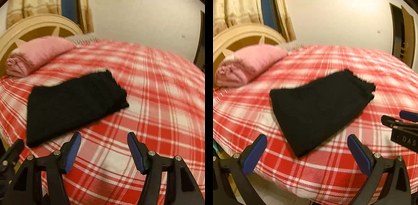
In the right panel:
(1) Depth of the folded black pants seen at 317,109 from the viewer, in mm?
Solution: 237 mm
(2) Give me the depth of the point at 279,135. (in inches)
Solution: 8.7 in
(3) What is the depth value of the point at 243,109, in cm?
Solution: 29.7 cm
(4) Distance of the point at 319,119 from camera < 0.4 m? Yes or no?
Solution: Yes
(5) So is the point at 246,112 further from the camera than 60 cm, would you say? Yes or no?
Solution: No
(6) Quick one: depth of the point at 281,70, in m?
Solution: 0.538 m
